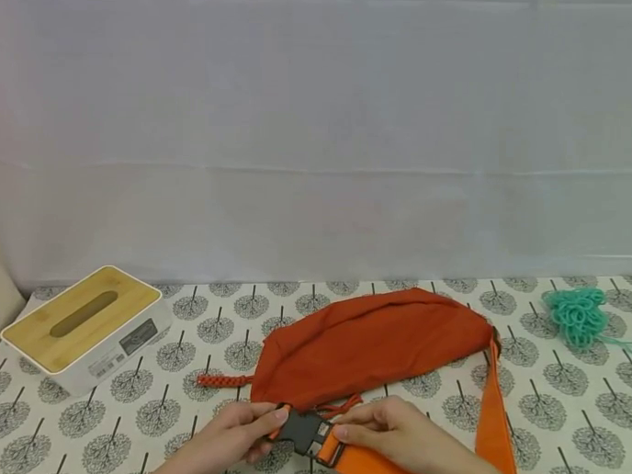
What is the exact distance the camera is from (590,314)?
0.534m

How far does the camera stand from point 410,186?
0.555m

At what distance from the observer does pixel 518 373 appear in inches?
20.37

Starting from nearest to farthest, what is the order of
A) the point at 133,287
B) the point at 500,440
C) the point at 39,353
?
the point at 500,440 → the point at 39,353 → the point at 133,287

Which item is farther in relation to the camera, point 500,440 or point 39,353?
point 39,353

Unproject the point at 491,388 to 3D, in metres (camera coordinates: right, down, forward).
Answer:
(0.201, 0.192, 0.483)

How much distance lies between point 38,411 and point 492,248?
0.621 meters

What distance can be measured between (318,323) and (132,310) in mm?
231

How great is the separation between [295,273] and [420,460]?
35.4cm

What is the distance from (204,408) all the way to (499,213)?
0.458m

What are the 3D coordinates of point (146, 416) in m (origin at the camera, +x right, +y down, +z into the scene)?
(-0.195, 0.229, 0.495)

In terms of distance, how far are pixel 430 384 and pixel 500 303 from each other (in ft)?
0.599

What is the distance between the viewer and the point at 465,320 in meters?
0.555

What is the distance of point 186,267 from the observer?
644 mm

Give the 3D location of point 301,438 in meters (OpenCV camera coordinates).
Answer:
(-0.013, 0.210, 0.397)

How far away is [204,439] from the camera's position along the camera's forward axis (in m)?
0.357

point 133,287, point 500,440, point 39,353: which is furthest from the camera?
point 133,287

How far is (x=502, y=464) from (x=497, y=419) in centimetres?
4.7

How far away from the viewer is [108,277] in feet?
1.964

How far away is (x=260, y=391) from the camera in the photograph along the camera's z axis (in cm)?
47.8

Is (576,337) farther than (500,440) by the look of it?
Yes

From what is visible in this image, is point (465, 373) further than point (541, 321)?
No

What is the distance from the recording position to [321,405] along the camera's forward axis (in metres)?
0.483
